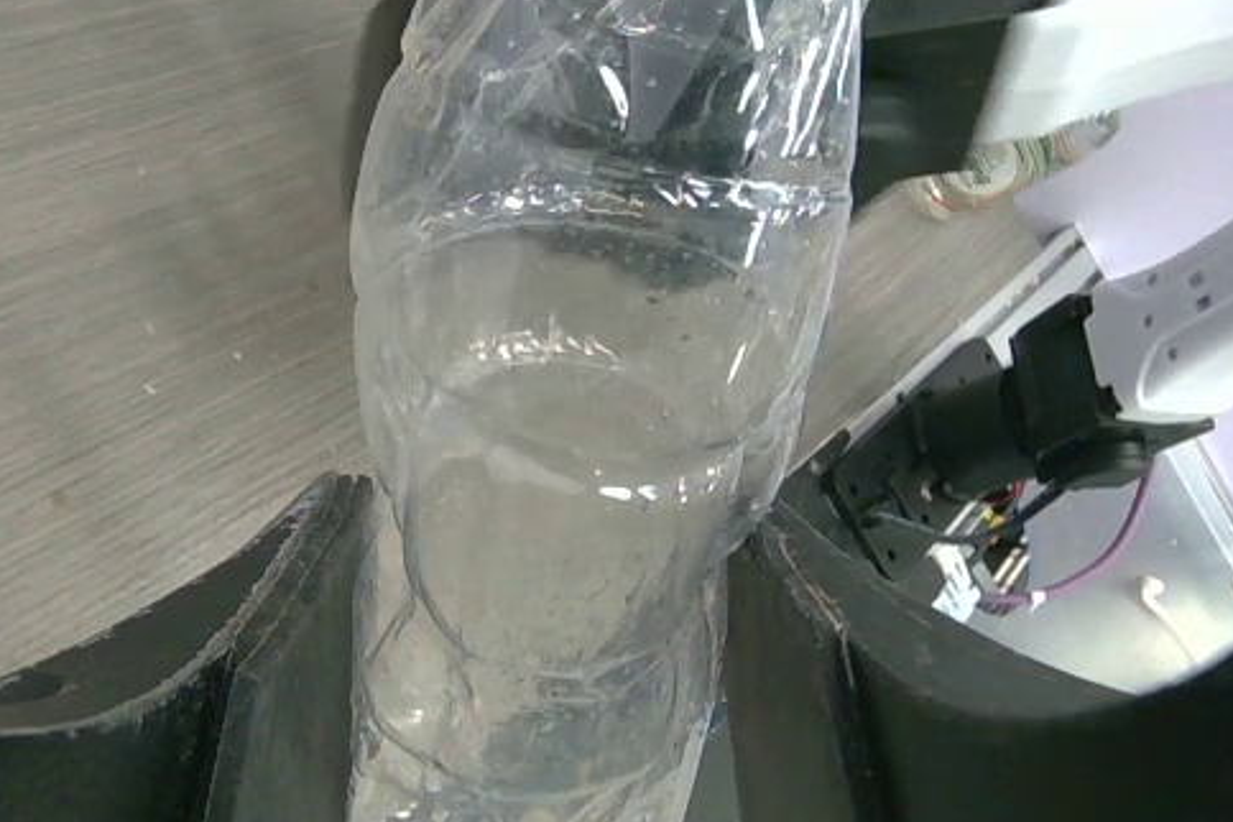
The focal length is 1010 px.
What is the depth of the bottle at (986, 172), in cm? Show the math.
Real size ≈ 12.6 cm
Opposite edges: (914, 201), (1118, 122)
Size in pixels = √((1118 − 914)² + (201 − 122)²) = 219 px
Distance = focal length × real size / size in pixels = 1010 × 12.6 / 219 = 58.1 cm
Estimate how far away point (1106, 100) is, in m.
0.224
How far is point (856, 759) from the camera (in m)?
0.078
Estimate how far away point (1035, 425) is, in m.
0.496
